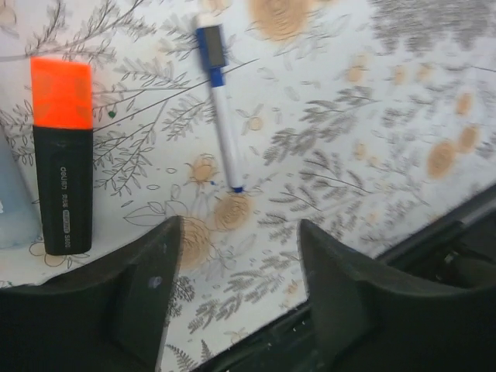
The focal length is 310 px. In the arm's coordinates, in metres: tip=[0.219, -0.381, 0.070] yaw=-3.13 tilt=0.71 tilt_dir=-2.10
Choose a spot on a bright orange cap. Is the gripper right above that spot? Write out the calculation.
Bright orange cap: at (60, 93)
Spot straight below the gripper: (201, 189)
Error right in the image ≈ -0.074 m
Error up in the image ≈ 0.063 m
Image right, in the arm's axes = (cos(yaw), sin(yaw)) = (cos(-3.13), sin(-3.13)) = (-1.000, -0.012)
Image up, in the arm's axes = (-sin(yaw), cos(yaw)) = (0.012, -1.000)
Move = error right × image right + error up × image up = -0.074 × (-1.000, -0.012) + 0.063 × (0.012, -1.000) = (0.075, -0.062) m
Goal = tip + move = (0.219, -0.381) + (0.075, -0.062) = (0.294, -0.443) m
Distance to move = √(0.075² + (-0.062)²) = 0.097 m
Lined up (within 0.02 m)? 0.097 ≥ 0.02, so no
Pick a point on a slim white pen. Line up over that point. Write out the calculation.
Slim white pen: at (225, 139)
Spot straight below the gripper: (201, 189)
Error right in the image ≈ 0.017 m
Error up in the image ≈ 0.034 m
Image right, in the arm's axes = (cos(yaw), sin(yaw)) = (cos(-3.13), sin(-3.13)) = (-1.000, -0.012)
Image up, in the arm's axes = (-sin(yaw), cos(yaw)) = (0.012, -1.000)
Move = error right × image right + error up × image up = 0.017 × (-1.000, -0.012) + 0.034 × (0.012, -1.000) = (-0.017, -0.034) m
Goal = tip + move = (0.219, -0.381) + (-0.017, -0.034) = (0.202, -0.415) m
Distance to move = √((-0.017)² + (-0.034)²) = 0.038 m
Lined up before the move (within 0.02 m)? 0.038 ≥ 0.02, so no
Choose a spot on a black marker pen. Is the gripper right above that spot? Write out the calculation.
Black marker pen: at (62, 194)
Spot straight below the gripper: (201, 189)
Error right in the image ≈ -0.081 m
Error up in the image ≈ 0.011 m
Image right, in the arm's axes = (cos(yaw), sin(yaw)) = (cos(-3.13), sin(-3.13)) = (-1.000, -0.012)
Image up, in the arm's axes = (-sin(yaw), cos(yaw)) = (0.012, -1.000)
Move = error right × image right + error up × image up = -0.081 × (-1.000, -0.012) + 0.011 × (0.012, -1.000) = (0.081, -0.010) m
Goal = tip + move = (0.219, -0.381) + (0.081, -0.010) = (0.300, -0.391) m
Distance to move = √(0.081² + (-0.010)²) = 0.082 m
Lined up (within 0.02 m)? 0.082 ≥ 0.02, so no
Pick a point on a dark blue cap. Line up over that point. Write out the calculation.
Dark blue cap: at (209, 46)
Spot straight below the gripper: (201, 189)
Error right in the image ≈ 0.004 m
Error up in the image ≈ 0.089 m
Image right, in the arm's axes = (cos(yaw), sin(yaw)) = (cos(-3.13), sin(-3.13)) = (-1.000, -0.012)
Image up, in the arm's axes = (-sin(yaw), cos(yaw)) = (0.012, -1.000)
Move = error right × image right + error up × image up = 0.004 × (-1.000, -0.012) + 0.089 × (0.012, -1.000) = (-0.003, -0.089) m
Goal = tip + move = (0.219, -0.381) + (-0.003, -0.089) = (0.216, -0.470) m
Distance to move = √((-0.003)² + (-0.089)²) = 0.089 m
Lined up before the move (within 0.02 m)? 0.089 ≥ 0.02, so no
